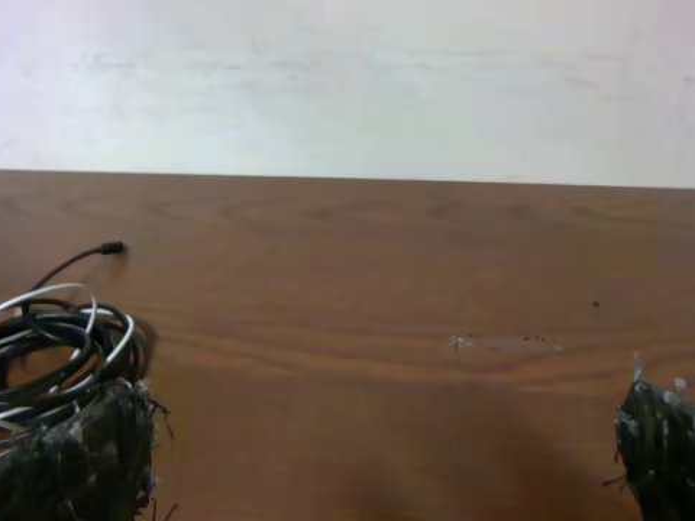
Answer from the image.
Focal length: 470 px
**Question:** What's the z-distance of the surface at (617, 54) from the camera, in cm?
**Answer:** Roughly 48.0 cm.

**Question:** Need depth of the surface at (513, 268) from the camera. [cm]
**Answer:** Roughly 42.6 cm from the viewpoint.

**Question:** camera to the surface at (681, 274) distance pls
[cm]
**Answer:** The depth is 40.5 cm.

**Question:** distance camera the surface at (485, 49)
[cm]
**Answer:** The surface at (485, 49) sits about 50.0 cm away.

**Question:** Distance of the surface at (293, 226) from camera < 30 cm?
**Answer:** no

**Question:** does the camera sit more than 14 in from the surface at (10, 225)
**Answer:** yes

